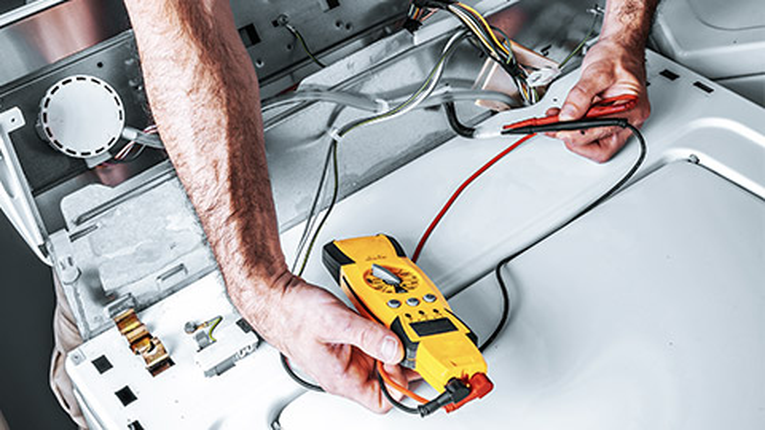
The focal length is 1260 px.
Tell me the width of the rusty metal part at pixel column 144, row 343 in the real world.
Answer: Around 0.03 m, I'd say.
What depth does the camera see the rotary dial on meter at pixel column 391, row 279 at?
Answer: Somewhere near 1.28 m.
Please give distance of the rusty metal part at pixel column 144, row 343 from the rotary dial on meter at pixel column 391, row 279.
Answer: I get 0.27 m.
